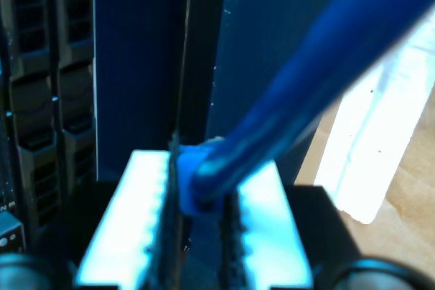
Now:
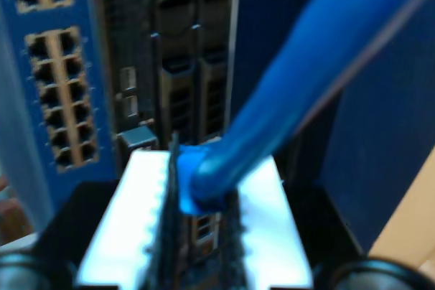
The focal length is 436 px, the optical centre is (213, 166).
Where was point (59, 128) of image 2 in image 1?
out of view
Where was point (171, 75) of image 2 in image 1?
[31, 153]
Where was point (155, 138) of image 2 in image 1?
[20, 224]
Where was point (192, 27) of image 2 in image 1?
[51, 100]
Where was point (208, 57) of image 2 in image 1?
[71, 128]
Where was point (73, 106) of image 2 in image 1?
out of view
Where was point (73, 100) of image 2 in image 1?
out of view
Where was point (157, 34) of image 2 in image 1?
[12, 113]
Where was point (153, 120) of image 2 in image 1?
[14, 203]
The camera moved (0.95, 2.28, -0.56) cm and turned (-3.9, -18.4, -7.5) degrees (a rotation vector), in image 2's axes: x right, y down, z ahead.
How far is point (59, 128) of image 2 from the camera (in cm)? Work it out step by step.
Same point in image 1: out of view, so can't triangulate
Depth ≈ 25.0 cm
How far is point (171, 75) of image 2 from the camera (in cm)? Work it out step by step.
Same point in image 1: (31, 153)
Lens distortion: small
With the camera's turn undone = (31, 153) rotated by (3.9, 18.4, 7.5) degrees = (184, 112)
Disparity in y = 112 − 75 = 37 px
Pixels from centre = 112 − 166 = -54 px
Depth = (focal length × move down − pixels from centre × move ahead) / disparity = (436 × 2.28 − (-54) × (-0.56)) / 37 = (994.08 − 30.24) / 37 = 963.84 / 37 = 26.0 cm
